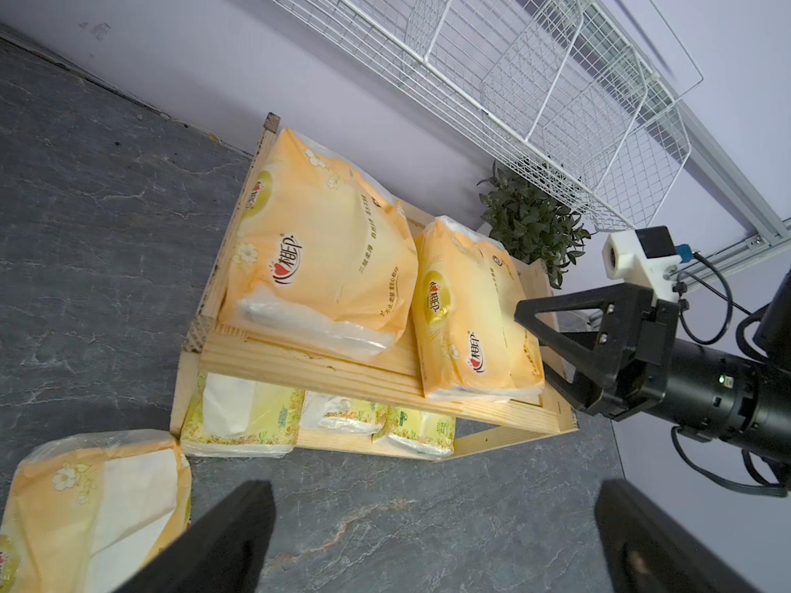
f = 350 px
Seen from the wrist camera, is moving the potted plant toward the orange-yellow tissue pack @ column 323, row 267 a move to the right or to the left? Answer: left
Assess: is the orange-yellow tissue pack narrow enough for a finger spread of 6 centimetres? Answer: nope
If the orange-yellow tissue pack were pushed to the potted plant, would it move closer to the viewer or farther from the viewer? Answer: farther
